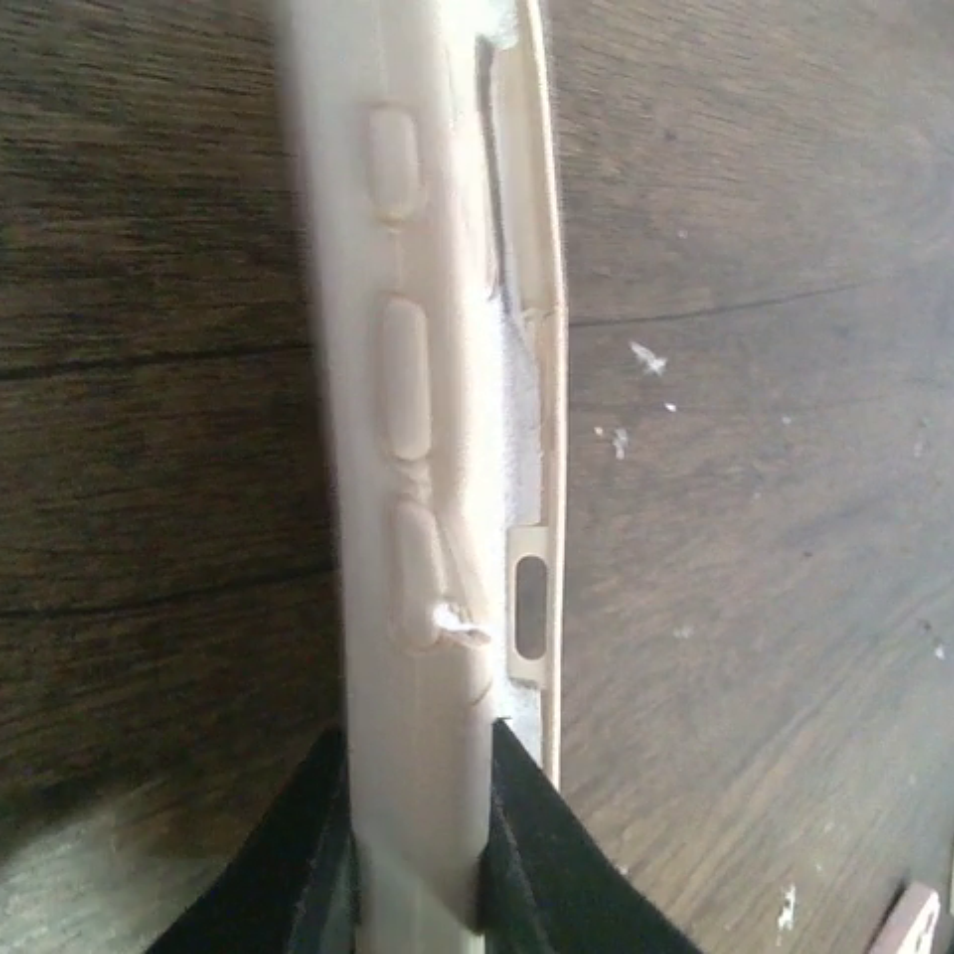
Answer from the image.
How far ahead of the fingertips is the white case at [398, 98], measured along the gripper's pointing direction? Report lengths in centimeters. Number only.
0.8

Calculate the gripper-frame translation, excluding approach, that aligns the gripper with the white case at [398, 98]. Report lengths in centimeters.
0.2 left / 7.4 up

